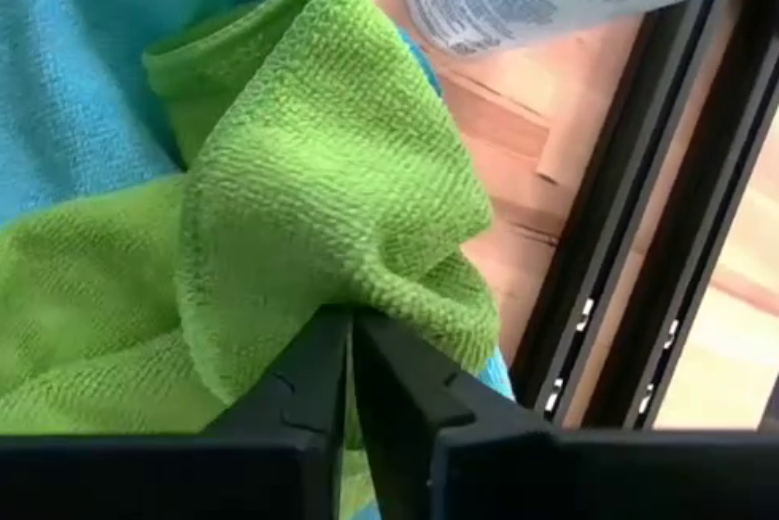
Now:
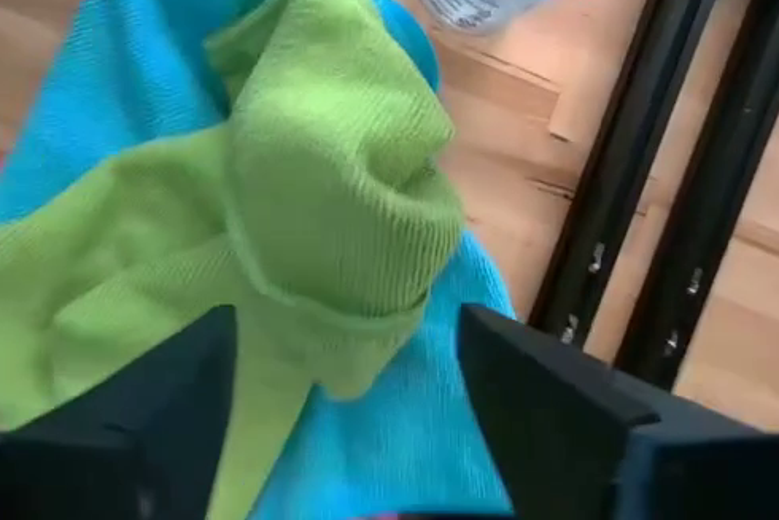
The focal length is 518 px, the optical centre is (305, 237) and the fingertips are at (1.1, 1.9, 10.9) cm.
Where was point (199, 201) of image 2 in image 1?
[142, 283]
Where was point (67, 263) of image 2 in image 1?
out of view
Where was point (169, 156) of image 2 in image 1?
[100, 219]
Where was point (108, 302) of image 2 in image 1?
[14, 423]
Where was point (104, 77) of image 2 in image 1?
out of view
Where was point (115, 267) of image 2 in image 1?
[21, 375]
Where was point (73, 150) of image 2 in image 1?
out of view
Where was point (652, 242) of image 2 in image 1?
[628, 289]
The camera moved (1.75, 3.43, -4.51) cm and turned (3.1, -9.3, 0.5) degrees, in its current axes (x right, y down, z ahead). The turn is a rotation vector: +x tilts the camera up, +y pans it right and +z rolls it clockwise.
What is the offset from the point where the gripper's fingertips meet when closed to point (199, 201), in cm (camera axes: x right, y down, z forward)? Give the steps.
Match in image 1: (142, 283)
Lens distortion: small
Corrected for the turn = (142, 283) rotated by (-3.1, 9.3, -0.5) degrees = (230, 310)
Parallax in y = 310 - 201 = 109 px
Pixels from centre = 310 - 237 = 73 px
Depth = (focal length * move down - pixels from centre * move ahead) / parallax = (518 * 3.43 - 73 * (-4.51)) / 109 = (1776.74 - (-329.23)) / 109 = 2105.97 / 109 = 19.3 cm
Right of the camera = (x - centre x) * depth / focal length = (199 - 305) * 19.3 / 518 = -3.9 cm
Down from the camera = (y - centre y) * depth / focal length = (201 - 237) * 19.3 / 518 = -1.3 cm
From the fingertips = (right, down, depth) - fingertips = (-3.9, -1.3, 19.3) - (1.1, 1.9, 10.9) = (-5.0, -3.2, 8.4) cm
Would the fingertips close on that exact spot? no
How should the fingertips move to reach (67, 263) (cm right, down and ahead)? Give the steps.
Match in image 1: out of view, so can't triangulate
Depth ~ 18.3 cm
Right of the camera = (x - centre x) * depth / focal length = (67 - 305) * 18.3 / 518 = -8.4 cm
Down from the camera = (y - centre y) * depth / focal length = (263 - 237) * 18.3 / 518 = 0.9 cm
From the fingertips = (right, down, depth) - fingertips = (-8.4, 0.9, 18.3) - (1.1, 1.9, 10.9) = (-9.5, -1.0, 7.4) cm
Would the fingertips close on that exact spot? no
